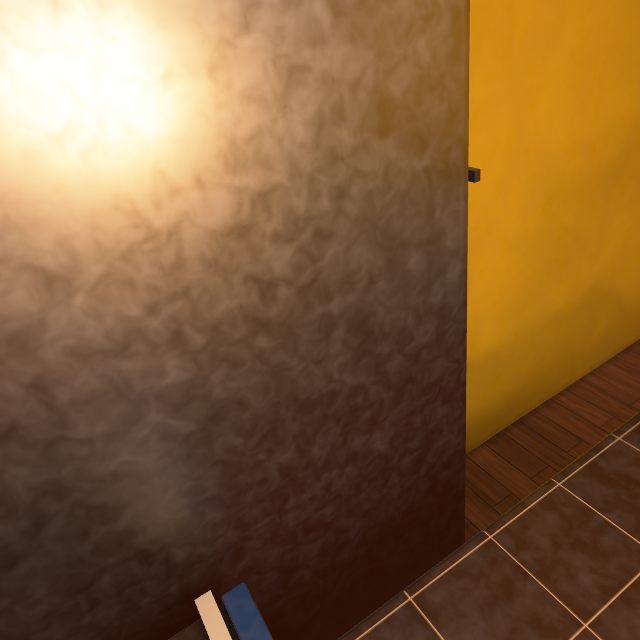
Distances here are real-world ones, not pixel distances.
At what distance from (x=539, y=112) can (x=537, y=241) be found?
1.796ft

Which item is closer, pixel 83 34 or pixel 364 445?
pixel 83 34

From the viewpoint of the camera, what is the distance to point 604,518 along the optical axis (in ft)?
3.957

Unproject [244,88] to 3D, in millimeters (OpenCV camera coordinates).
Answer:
(-133, -408, 882)

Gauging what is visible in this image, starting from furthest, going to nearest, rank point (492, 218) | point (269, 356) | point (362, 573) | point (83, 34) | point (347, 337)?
point (492, 218) → point (362, 573) → point (347, 337) → point (269, 356) → point (83, 34)

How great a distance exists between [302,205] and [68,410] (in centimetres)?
60.7

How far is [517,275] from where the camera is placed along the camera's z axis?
2.200 meters

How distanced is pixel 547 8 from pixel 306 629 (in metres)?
2.252

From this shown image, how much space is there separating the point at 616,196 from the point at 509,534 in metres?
1.850

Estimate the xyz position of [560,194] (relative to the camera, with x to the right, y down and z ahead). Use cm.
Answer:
(102.4, -53.4, 213.0)

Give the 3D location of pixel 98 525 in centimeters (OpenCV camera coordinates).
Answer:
(-48.1, 44.7, 108.8)

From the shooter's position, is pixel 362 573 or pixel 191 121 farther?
pixel 362 573

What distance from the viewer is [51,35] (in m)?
0.714

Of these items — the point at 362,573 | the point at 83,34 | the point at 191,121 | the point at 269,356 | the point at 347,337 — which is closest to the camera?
the point at 83,34

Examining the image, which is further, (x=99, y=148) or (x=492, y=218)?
(x=492, y=218)

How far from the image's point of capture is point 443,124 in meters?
1.145

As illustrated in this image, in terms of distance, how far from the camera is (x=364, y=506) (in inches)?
62.43

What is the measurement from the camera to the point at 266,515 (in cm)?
136.0

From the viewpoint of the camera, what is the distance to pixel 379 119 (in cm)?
105.1

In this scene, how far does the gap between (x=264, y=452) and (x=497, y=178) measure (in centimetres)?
134.3

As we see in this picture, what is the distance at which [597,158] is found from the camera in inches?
85.26

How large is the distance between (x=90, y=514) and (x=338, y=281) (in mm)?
740

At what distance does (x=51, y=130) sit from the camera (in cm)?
75.9
